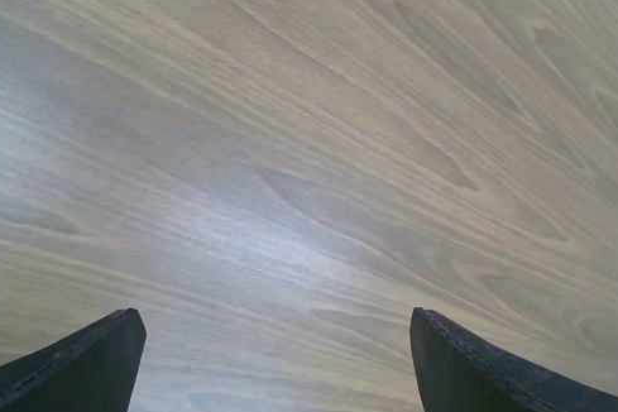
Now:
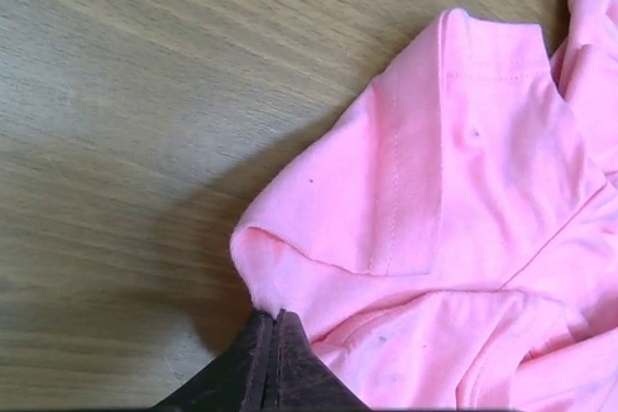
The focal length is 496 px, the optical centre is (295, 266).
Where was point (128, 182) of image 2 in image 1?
[152, 179]
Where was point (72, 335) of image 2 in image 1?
[109, 268]
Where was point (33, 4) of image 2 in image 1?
[113, 76]
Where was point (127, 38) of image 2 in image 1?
[161, 98]
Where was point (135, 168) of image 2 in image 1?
[158, 172]
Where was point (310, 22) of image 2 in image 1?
[267, 99]
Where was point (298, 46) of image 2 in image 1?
[260, 112]
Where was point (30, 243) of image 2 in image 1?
[93, 207]
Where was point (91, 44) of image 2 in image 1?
[141, 100]
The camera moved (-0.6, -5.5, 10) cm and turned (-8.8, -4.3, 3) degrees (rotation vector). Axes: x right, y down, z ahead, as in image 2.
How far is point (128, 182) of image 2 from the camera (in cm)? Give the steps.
Same point in image 1: (152, 179)
Lens distortion: small
Corrected for the turn = (152, 179) rotated by (8.8, 4.3, -3) degrees = (181, 107)
Parallax in y = 107 − 182 = -75 px
Pixels from centre = 107 − 266 = -159 px
Depth = (focal length × move down − pixels from centre × move ahead) ÷ parallax = (496 × (-5.5) − (-159) × 10) ÷ (-75) = (-2728 − (-1590)) ÷ (-75) = -1138 ÷ (-75) = 15.2 cm
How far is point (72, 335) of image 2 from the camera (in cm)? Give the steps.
Same point in image 1: (109, 268)
Lens distortion: small
Corrected for the turn = (109, 268) rotated by (8.8, 4.3, -3) degrees = (147, 201)
Parallax in y = 201 − 335 = -134 px
Pixels from centre = 201 − 266 = -65 px
Depth = (focal length × move down − pixels from centre × move ahead) ÷ parallax = (496 × (-5.5) − (-65) × 10) ÷ (-134) = (-2728 − (-650)) ÷ (-134) = -2078 ÷ (-134) = 15.5 cm
